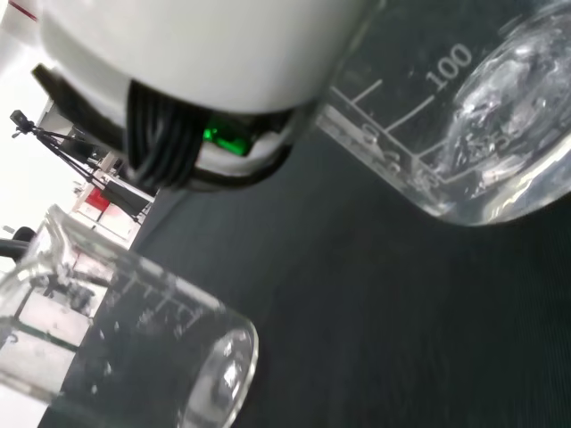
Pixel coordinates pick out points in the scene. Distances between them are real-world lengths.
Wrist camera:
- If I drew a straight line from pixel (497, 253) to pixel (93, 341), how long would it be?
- 13.5 cm
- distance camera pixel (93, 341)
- 18.9 cm
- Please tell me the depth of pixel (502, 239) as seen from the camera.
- 14.2 cm
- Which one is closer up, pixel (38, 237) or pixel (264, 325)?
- pixel (38, 237)
